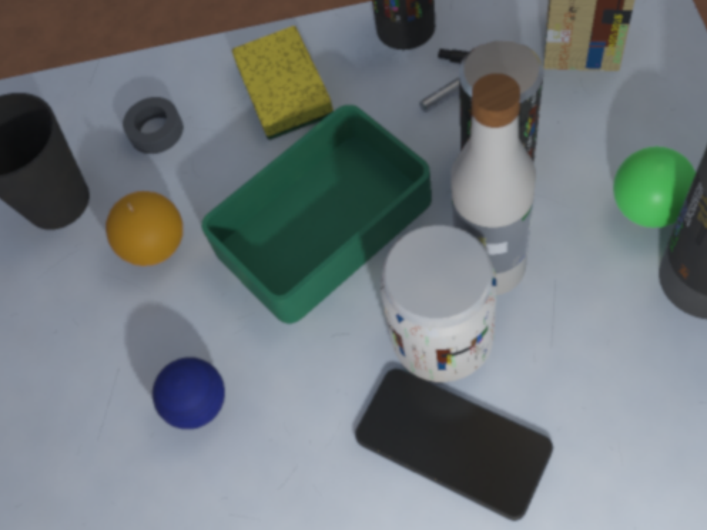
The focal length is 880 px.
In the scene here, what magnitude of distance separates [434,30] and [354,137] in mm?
146

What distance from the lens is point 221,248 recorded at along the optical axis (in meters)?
0.731

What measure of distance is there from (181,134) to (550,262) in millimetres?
371

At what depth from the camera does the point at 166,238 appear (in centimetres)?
74.6

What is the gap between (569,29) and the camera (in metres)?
0.780

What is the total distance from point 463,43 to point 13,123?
0.427m

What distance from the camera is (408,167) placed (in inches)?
30.47

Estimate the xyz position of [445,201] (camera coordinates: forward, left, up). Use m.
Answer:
(0.779, -0.082, 0.056)

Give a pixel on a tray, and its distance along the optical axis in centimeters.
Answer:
[318,211], 78.6 centimeters

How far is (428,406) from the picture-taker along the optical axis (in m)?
0.686

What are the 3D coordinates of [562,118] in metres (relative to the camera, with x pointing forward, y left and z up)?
(0.804, -0.192, 0.134)

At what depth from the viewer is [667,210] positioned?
0.696 metres

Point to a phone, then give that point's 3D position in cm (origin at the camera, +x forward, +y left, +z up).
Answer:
[455, 443], at (67.0, -7.8, -13.6)

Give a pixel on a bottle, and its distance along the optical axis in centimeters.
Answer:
(496, 180), 59.2 centimeters

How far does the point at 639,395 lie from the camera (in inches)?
26.69

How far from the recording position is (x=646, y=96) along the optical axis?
80.4 centimetres
